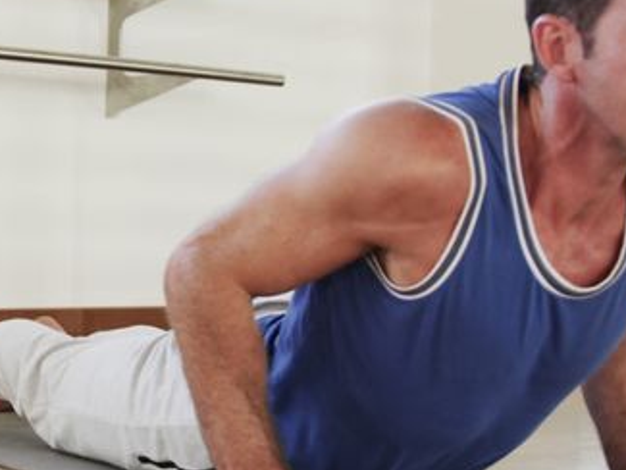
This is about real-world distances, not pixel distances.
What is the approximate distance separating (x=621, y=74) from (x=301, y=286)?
35 centimetres

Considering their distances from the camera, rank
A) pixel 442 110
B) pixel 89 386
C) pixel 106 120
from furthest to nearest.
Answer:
pixel 106 120, pixel 89 386, pixel 442 110

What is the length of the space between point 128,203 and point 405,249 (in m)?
2.81

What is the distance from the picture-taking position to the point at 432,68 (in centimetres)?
511

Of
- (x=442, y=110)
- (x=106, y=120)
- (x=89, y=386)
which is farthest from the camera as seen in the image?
(x=106, y=120)

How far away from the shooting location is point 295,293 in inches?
65.0

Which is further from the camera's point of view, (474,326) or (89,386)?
(89,386)

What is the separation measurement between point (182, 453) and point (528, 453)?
669 mm

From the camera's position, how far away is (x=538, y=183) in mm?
1532

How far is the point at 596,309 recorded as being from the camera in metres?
1.57

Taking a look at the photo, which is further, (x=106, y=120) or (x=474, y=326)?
(x=106, y=120)

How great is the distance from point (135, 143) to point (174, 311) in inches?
108

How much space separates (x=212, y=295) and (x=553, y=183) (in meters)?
0.31

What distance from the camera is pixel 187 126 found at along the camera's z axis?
4.39m

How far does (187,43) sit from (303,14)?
0.45 m

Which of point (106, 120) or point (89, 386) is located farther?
point (106, 120)

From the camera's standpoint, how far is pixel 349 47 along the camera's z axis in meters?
4.85

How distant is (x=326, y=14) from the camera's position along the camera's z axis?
4776mm

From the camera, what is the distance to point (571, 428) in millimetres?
2691

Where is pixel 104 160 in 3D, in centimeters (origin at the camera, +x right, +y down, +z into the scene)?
(-51, -18, 420)

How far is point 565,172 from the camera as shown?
1.53m

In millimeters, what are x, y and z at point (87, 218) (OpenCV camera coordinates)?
(-550, -40, 4164)

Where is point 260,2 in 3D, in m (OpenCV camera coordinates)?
(-0.14, -0.62, 4.58)
